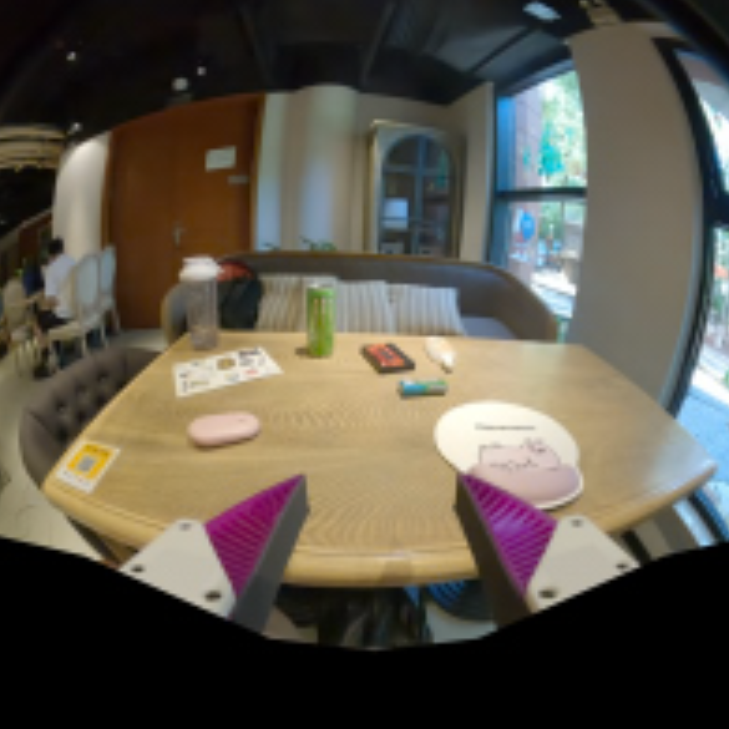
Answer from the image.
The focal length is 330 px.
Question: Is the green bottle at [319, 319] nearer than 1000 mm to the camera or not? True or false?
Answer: true

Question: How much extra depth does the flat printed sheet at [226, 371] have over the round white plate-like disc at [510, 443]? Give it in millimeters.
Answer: 181

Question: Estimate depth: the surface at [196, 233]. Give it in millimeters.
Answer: 2810

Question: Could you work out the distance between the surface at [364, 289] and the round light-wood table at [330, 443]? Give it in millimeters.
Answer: 1201

